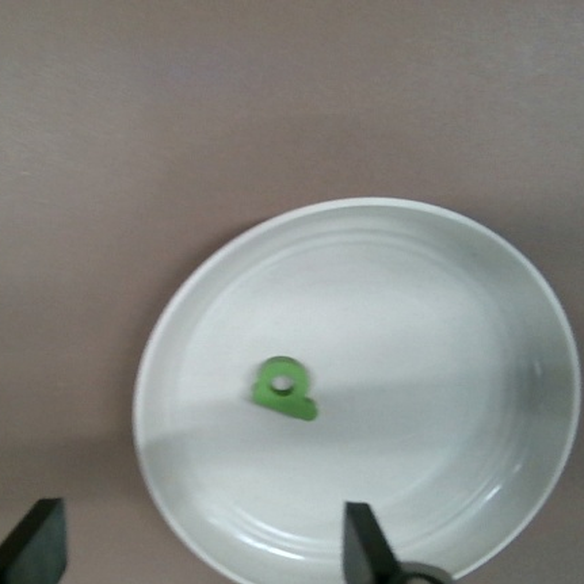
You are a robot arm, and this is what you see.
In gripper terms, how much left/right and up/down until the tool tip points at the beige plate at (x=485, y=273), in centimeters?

The move is 11.7 cm right and 7.6 cm up.

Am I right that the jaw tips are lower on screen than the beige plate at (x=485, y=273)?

Yes.

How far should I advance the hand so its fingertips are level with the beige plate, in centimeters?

Still 7.1 cm.

